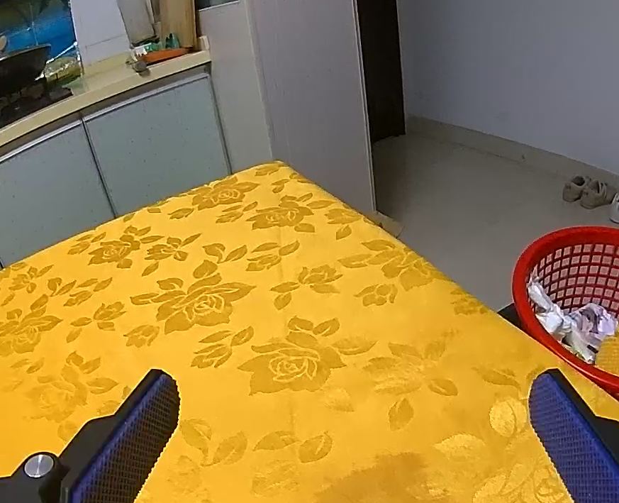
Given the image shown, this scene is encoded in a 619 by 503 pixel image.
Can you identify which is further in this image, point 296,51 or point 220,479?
point 296,51

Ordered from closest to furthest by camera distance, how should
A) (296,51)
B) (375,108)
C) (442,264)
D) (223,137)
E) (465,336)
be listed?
1. (465,336)
2. (296,51)
3. (223,137)
4. (442,264)
5. (375,108)

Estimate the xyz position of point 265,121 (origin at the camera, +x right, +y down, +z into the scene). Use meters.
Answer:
(-0.111, -0.317, 1.039)

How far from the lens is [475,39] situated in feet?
6.271

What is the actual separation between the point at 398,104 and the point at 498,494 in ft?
8.286

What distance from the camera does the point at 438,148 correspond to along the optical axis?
227.1 cm

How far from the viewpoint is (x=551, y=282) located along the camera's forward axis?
0.382 m

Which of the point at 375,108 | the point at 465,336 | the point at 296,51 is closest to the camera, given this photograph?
the point at 465,336

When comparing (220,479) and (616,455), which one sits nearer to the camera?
(616,455)

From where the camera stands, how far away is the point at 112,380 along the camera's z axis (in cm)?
29.8

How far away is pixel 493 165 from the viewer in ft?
6.576

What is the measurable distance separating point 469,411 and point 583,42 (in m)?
1.909

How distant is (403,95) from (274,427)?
2.520 metres

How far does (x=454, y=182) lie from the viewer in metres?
1.919

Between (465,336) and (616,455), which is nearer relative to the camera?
(616,455)

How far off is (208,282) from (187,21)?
988mm

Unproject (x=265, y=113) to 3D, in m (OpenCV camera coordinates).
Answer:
(-0.110, -0.333, 1.020)

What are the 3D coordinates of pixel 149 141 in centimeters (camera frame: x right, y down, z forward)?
(-44.8, -30.3, 113.5)

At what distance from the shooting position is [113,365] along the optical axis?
0.312 m

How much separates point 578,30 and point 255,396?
196.6 cm

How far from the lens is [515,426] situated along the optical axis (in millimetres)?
216

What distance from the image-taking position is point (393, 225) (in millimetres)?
1275

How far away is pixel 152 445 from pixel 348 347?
0.211 meters
